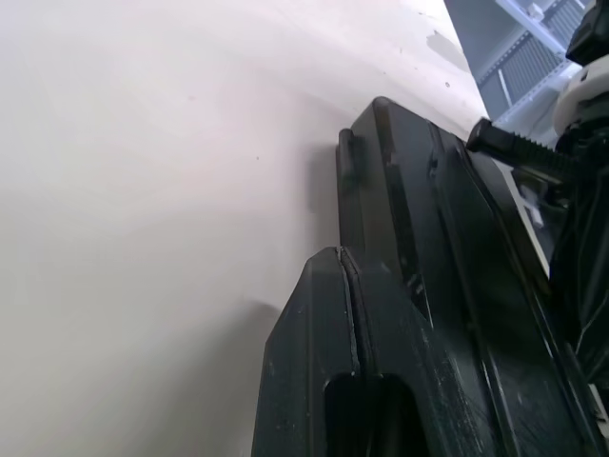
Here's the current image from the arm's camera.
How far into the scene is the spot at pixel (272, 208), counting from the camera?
approx. 0.129 meters

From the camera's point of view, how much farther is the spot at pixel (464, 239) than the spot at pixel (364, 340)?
approx. 0.068 meters

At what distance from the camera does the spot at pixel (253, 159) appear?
approx. 0.136 meters

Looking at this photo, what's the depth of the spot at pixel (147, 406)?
approx. 0.078 meters

